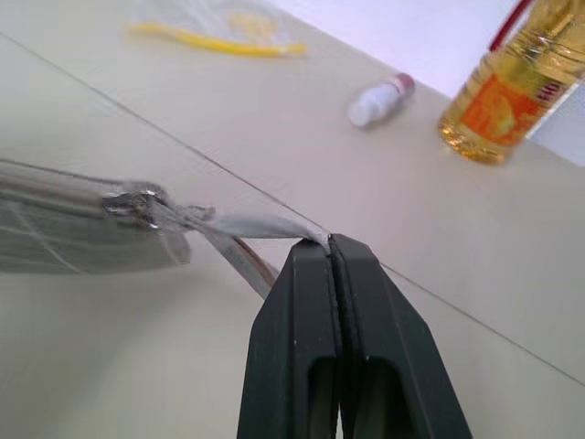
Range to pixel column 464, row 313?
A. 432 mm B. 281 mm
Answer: B
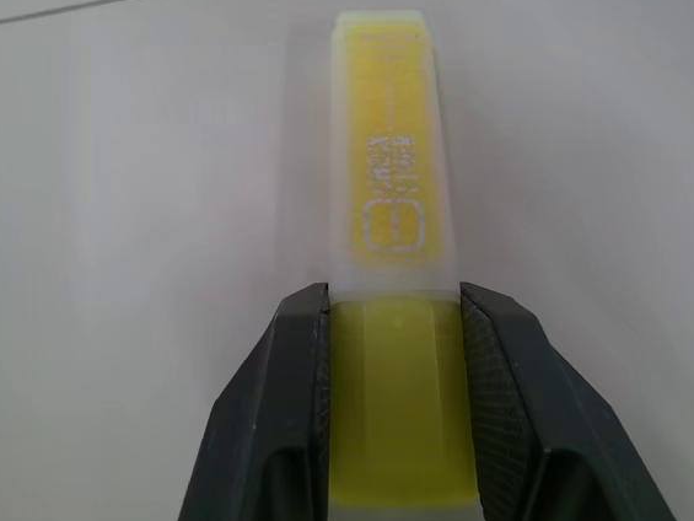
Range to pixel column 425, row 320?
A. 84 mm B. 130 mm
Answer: A
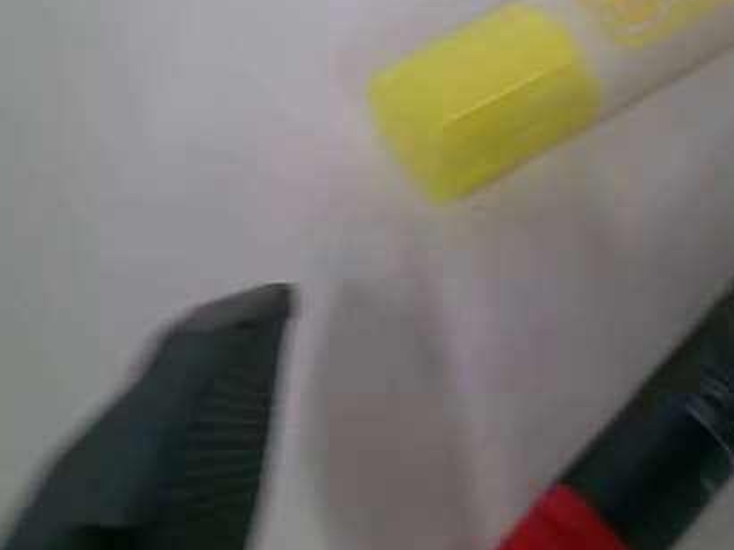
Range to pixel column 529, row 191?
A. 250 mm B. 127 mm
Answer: B
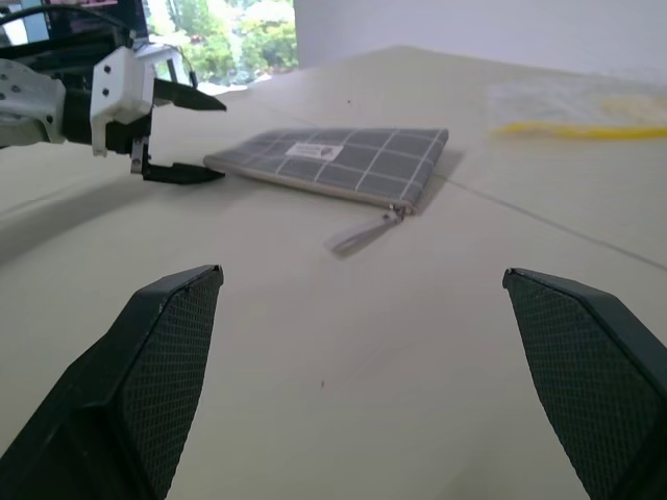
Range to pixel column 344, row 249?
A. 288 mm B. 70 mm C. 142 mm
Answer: A
